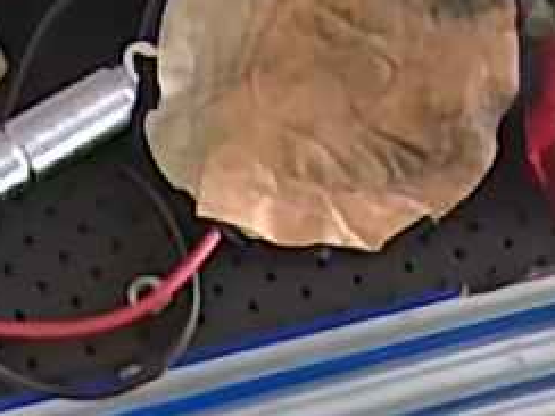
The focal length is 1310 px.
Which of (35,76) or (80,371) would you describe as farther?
(35,76)

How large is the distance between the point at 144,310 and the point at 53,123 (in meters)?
0.091

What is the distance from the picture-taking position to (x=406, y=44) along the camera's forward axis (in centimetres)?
56.9

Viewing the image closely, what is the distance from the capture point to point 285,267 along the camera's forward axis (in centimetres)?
54.1

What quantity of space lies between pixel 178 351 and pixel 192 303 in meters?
0.020

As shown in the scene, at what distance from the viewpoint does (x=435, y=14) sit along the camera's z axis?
22.47 inches

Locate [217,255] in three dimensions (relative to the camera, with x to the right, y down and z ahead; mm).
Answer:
(-25, 20, 539)

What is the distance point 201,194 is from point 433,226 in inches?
3.88

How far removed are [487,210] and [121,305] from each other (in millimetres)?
161

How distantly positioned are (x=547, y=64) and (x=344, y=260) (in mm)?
127

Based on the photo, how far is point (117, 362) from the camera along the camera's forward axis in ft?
1.691

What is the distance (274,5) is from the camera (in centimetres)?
57.3

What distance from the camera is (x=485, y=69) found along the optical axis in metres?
0.565

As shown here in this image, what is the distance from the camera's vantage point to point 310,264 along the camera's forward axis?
0.542 m

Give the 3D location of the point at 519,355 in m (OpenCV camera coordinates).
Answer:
(0.125, 0.076, 0.680)

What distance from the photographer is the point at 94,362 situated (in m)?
0.516

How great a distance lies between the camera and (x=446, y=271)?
54.8 cm

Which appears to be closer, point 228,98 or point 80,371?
point 80,371

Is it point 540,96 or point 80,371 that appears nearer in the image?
point 80,371

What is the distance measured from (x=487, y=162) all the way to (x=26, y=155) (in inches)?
7.65

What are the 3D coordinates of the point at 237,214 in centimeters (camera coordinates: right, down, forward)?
(-1.6, 0.3, 54.4)
